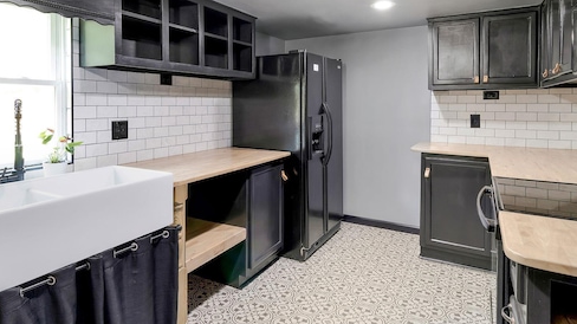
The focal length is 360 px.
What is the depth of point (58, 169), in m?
1.938
